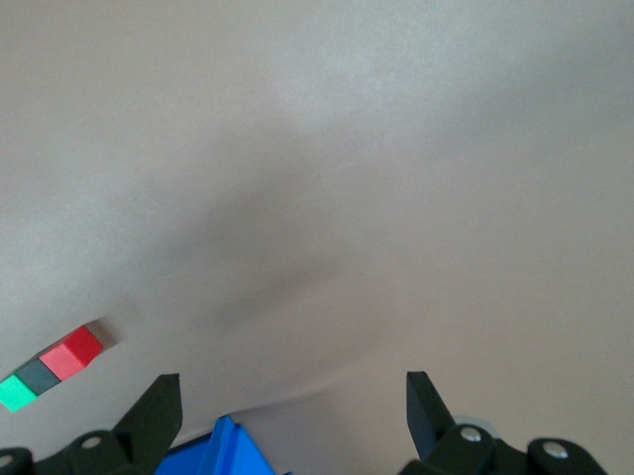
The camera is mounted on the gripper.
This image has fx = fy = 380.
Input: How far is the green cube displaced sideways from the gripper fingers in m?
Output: left by 0.310m
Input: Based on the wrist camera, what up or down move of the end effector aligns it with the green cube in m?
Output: down by 0.135m
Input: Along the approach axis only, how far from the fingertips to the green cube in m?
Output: approximately 0.231m
